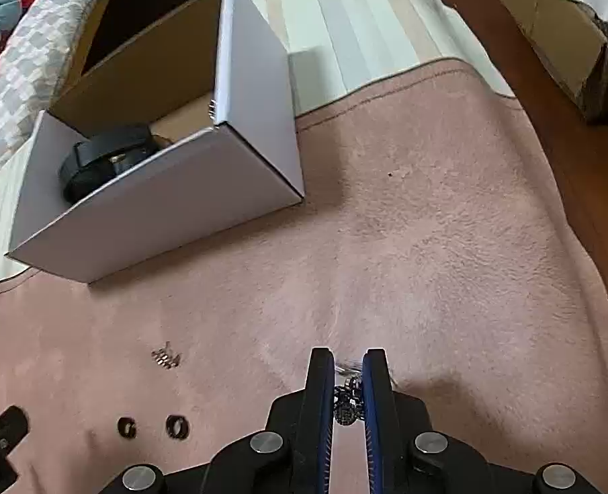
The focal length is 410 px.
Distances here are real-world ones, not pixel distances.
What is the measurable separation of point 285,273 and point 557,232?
0.127 meters

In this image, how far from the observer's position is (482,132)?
177 millimetres

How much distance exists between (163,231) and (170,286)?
1.33 inches

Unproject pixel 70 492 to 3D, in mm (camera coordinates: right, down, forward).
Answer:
(-172, 171, 222)

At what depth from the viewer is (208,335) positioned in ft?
0.682

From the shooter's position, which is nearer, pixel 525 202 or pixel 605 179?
pixel 525 202

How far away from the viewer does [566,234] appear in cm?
15.8

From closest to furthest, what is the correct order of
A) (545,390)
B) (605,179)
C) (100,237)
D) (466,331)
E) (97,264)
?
(545,390) < (466,331) < (100,237) < (97,264) < (605,179)

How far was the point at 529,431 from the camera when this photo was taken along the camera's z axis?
0.422 feet

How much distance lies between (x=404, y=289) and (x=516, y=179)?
0.071 metres

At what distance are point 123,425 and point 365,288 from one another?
6.54 inches

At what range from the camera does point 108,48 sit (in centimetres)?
147.5

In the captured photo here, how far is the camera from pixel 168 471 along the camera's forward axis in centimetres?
19.2

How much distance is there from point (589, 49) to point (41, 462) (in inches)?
30.26

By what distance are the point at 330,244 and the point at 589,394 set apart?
132 millimetres

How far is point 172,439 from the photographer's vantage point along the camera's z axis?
0.648ft

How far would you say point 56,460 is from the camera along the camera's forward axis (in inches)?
9.36

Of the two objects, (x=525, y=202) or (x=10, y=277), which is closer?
(x=525, y=202)

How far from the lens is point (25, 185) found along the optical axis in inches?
9.24

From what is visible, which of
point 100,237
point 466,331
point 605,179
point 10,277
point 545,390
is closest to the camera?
point 545,390

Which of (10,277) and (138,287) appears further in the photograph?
(10,277)

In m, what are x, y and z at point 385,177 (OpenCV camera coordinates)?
(0.038, -0.033, 0.192)

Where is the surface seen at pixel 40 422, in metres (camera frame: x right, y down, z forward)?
(-0.212, 0.134, 0.257)
